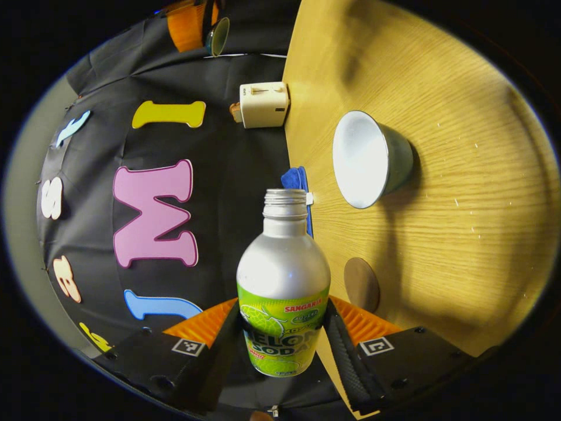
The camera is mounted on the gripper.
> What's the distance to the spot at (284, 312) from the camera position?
0.092 m.
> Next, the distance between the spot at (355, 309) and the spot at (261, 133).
0.653 m.
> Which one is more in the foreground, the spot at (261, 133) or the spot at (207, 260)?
The spot at (207, 260).
